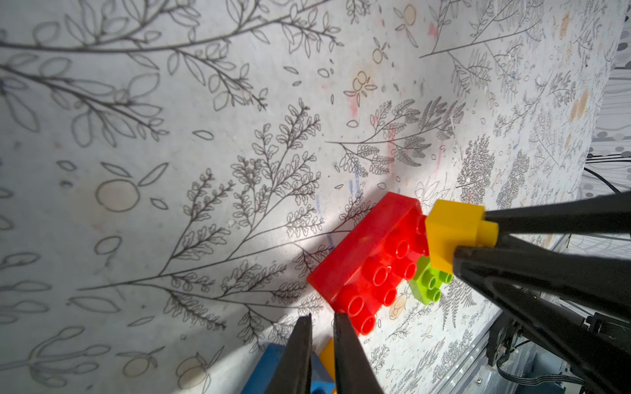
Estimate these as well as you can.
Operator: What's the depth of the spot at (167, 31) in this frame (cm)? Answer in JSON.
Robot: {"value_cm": 6.0}
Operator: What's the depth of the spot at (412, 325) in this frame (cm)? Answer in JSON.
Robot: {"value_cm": 17.6}
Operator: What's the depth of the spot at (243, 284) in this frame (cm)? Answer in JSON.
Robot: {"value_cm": 8.8}
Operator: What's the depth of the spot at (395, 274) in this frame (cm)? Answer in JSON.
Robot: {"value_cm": 10.9}
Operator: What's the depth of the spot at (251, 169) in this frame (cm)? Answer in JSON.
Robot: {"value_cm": 8.0}
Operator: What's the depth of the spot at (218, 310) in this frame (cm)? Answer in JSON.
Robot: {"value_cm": 8.5}
